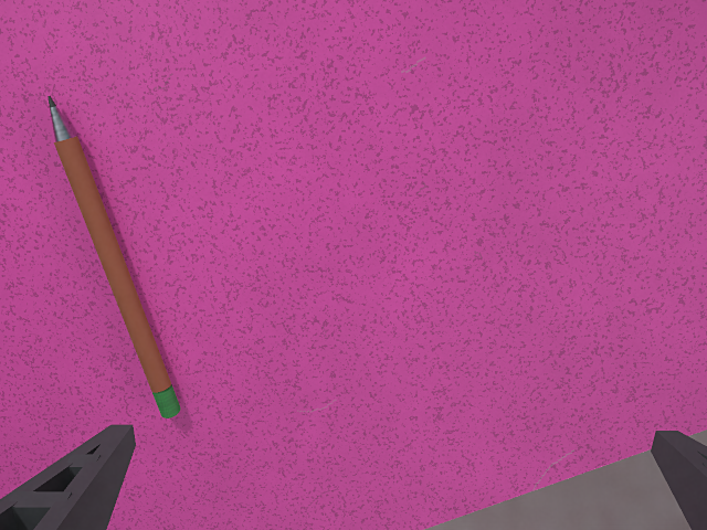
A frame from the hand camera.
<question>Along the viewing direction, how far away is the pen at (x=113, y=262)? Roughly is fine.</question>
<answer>Roughly 9 inches.</answer>
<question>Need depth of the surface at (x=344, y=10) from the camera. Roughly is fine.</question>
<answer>Roughly 8 inches.</answer>
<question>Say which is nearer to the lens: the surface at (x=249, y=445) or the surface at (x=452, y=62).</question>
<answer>The surface at (x=452, y=62).</answer>
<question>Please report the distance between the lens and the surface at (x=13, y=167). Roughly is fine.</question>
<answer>Roughly 9 inches.</answer>
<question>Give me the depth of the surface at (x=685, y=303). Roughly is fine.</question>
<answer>Roughly 9 inches.</answer>
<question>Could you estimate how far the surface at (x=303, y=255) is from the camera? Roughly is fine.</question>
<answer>Roughly 9 inches.</answer>
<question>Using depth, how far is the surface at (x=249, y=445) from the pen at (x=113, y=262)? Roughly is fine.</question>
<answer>Roughly 4 inches.</answer>
